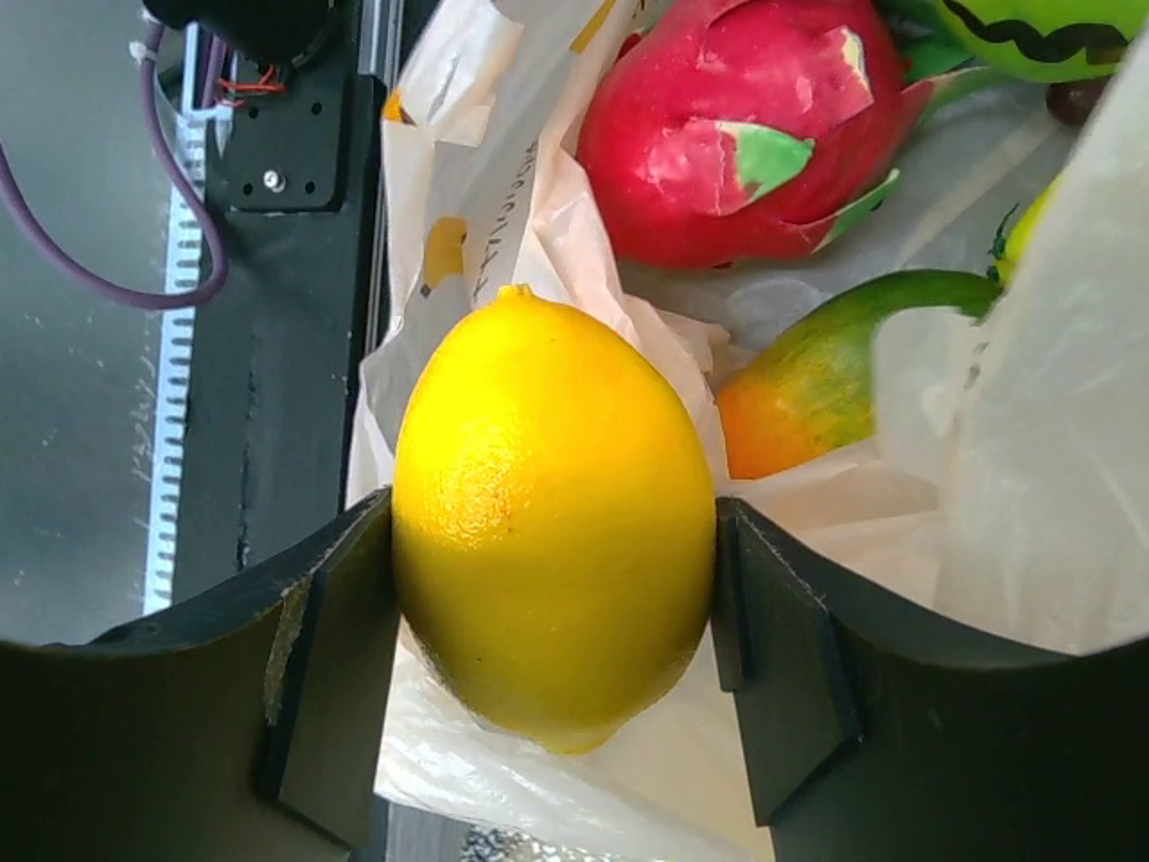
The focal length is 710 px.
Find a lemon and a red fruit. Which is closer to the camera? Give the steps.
Lemon: at (552, 492), depth ≈ 11.4 cm
Red fruit: at (701, 184), depth ≈ 21.5 cm
Compare the depths: 11.4 < 21.5
Answer: lemon
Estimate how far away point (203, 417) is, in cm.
38.5
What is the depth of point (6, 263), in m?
0.437
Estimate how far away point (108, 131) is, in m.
0.410
